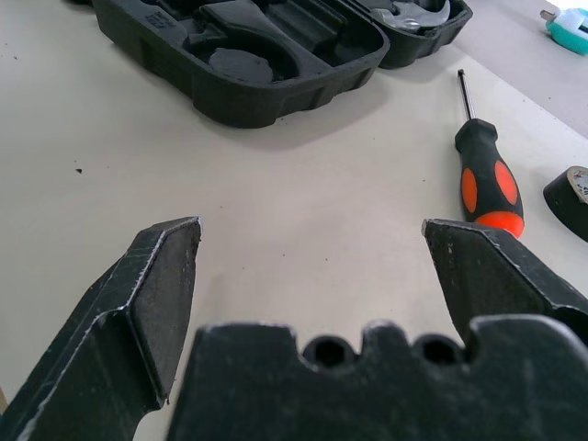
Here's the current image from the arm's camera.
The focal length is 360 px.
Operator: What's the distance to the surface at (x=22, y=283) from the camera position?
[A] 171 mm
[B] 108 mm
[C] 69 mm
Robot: [B]
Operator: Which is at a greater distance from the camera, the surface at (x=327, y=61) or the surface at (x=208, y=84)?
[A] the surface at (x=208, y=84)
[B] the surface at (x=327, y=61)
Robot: [B]
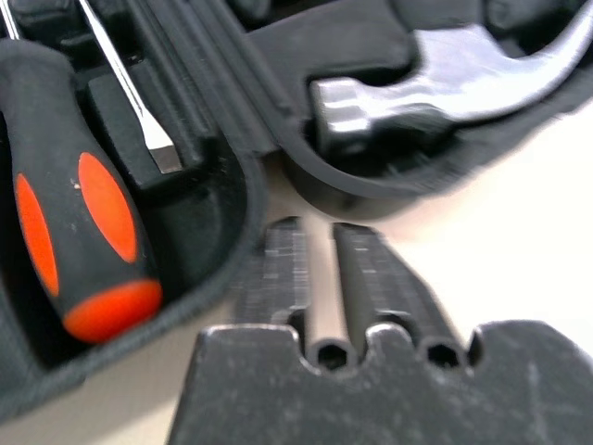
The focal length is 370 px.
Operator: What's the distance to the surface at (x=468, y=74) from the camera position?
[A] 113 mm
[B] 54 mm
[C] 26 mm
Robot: [A]
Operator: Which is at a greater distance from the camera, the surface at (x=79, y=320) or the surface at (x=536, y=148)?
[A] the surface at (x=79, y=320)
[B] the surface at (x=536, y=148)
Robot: [B]
